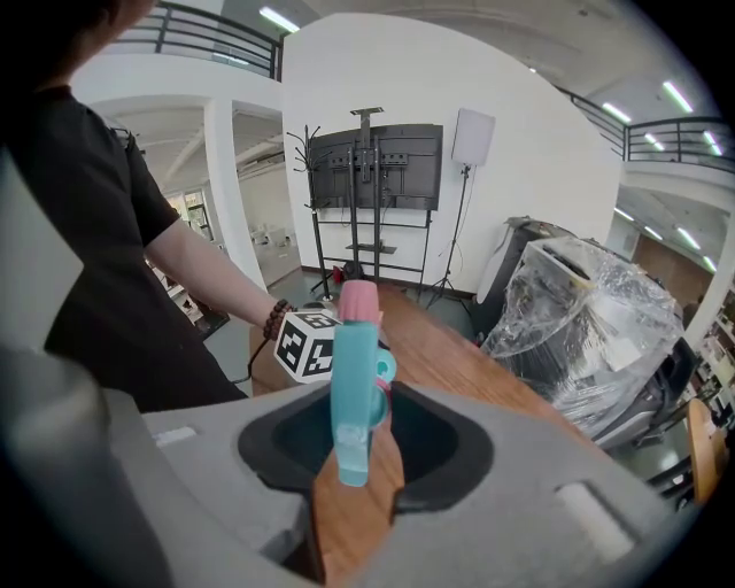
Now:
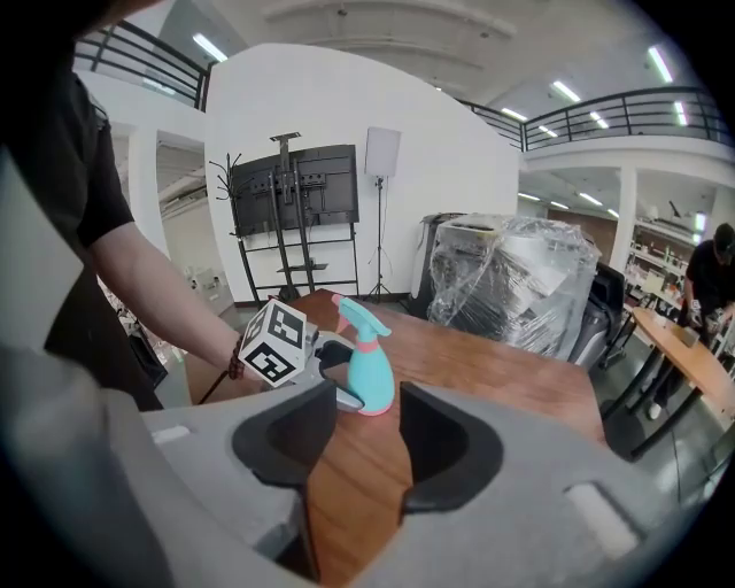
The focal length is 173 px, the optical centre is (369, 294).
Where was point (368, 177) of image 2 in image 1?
[454, 163]
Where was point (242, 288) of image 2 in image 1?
[310, 255]
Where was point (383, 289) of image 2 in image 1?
[447, 285]
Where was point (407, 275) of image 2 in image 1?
[477, 275]
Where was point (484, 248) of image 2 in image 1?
[573, 297]
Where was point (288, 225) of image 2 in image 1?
[363, 204]
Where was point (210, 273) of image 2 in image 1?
[283, 233]
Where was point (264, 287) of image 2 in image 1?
[331, 259]
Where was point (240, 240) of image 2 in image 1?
[314, 212]
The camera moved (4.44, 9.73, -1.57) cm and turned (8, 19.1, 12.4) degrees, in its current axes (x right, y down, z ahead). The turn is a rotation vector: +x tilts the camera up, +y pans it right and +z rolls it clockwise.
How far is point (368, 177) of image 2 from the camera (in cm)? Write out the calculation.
In image 1: (454, 163)
Lens distortion: too large to triangulate
Depth by eye ≈ 135.6 cm
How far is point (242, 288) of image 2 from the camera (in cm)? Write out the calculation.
In image 1: (310, 255)
Lens distortion: too large to triangulate
Depth by eye ≈ 191.9 cm
